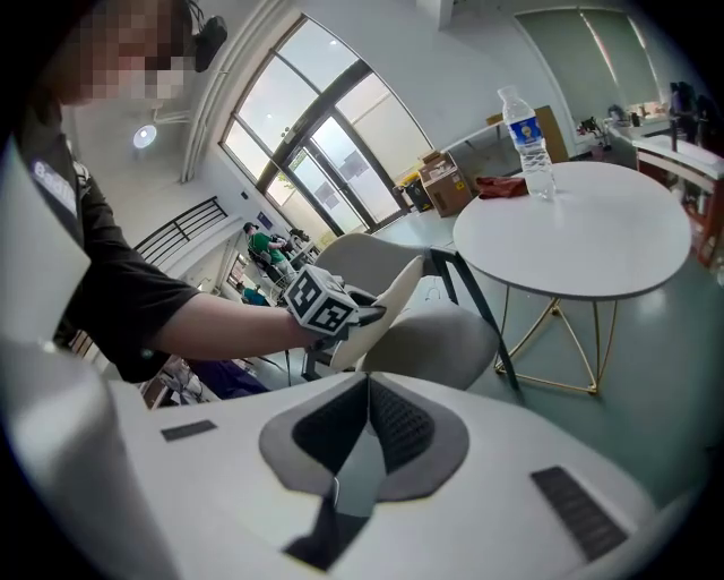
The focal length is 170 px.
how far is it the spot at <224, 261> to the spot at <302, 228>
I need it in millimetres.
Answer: 3220
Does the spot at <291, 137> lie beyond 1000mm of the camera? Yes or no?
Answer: Yes.
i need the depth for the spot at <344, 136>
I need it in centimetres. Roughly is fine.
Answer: 238
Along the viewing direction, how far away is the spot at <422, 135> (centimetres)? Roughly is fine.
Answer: 211
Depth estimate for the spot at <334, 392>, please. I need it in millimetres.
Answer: 79
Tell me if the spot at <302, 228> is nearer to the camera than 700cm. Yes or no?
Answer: Yes.
